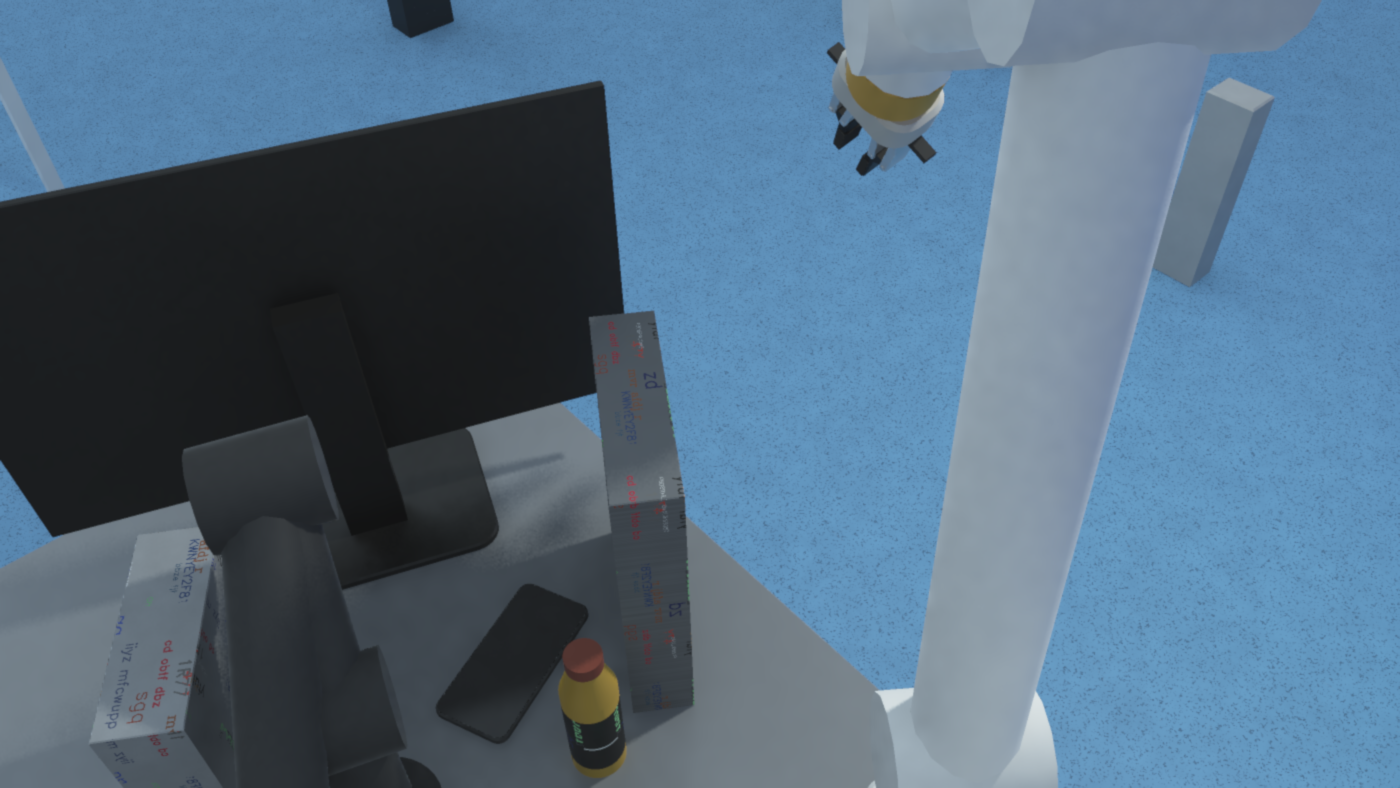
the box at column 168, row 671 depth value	77.9 cm
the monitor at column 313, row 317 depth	93.4 cm
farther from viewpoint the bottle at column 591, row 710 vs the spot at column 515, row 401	the spot at column 515, row 401
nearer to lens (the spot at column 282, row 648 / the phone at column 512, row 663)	the spot at column 282, row 648
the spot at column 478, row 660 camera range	101.9 cm
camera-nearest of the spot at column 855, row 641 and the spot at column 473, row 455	the spot at column 473, row 455
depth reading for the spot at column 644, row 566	84.4 cm
